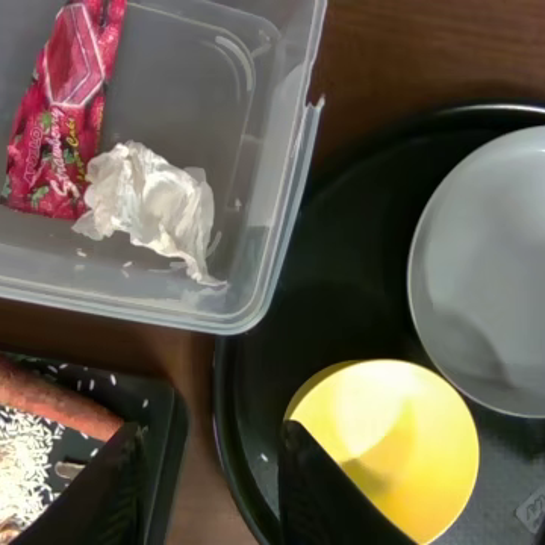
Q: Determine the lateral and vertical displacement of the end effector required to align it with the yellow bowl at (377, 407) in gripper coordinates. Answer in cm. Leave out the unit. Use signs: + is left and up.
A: (-10.8, -15.2)
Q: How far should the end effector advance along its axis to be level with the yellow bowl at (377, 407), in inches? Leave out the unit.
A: 7.3
